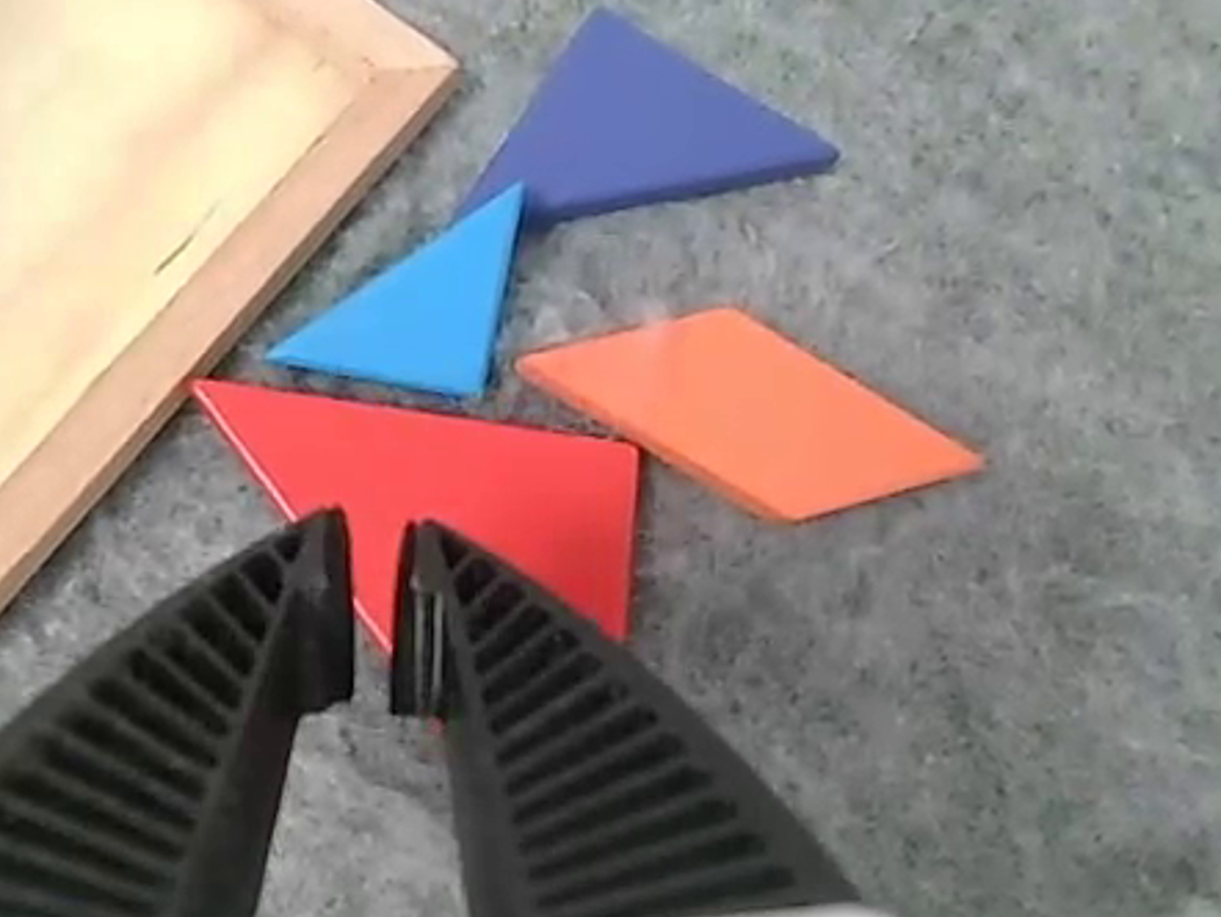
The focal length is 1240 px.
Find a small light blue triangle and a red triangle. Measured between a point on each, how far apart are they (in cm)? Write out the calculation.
Small light blue triangle: pixel (415, 327), depth ~ 19.0 cm
Red triangle: pixel (545, 498), depth ~ 18.6 cm
Offset in the image plane ~ 3.2 cm
Depth offset = 19.0 - 18.6 = 0.4 cm
Total distance = sqrt(offset in the image plane**2 + depth offset**2) = sqrt(3.2**2 + 0.4**2) = 3.2 cm
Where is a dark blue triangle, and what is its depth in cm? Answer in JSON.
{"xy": [625, 125], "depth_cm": 20.8}
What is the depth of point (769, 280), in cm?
20.9
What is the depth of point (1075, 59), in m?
0.229
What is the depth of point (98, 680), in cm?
10.1
